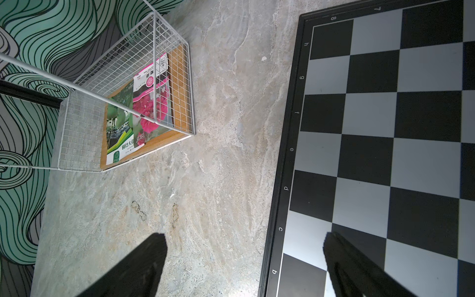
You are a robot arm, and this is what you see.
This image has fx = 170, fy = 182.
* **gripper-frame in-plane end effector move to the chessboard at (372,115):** 12.4 cm to the right, 4.1 cm up
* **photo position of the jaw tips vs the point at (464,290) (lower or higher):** higher
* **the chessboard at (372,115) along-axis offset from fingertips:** 9.3 cm
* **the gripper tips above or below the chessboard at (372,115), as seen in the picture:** below
